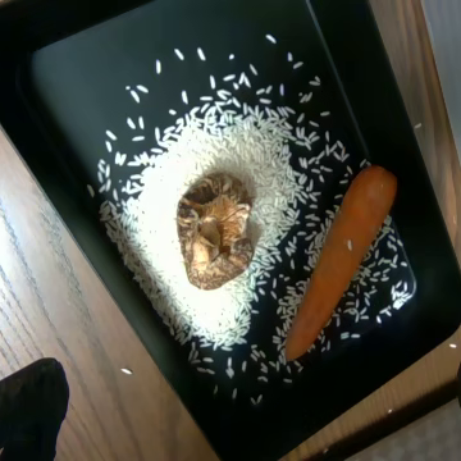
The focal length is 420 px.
<question>If this image were projected onto a see-through screen, is the carrot on the left or right for viewers on the projector's side?</question>
<answer>Right</answer>
<question>Is a leftward sweep from the image centre the one that risks meeting the carrot?</question>
<answer>No</answer>
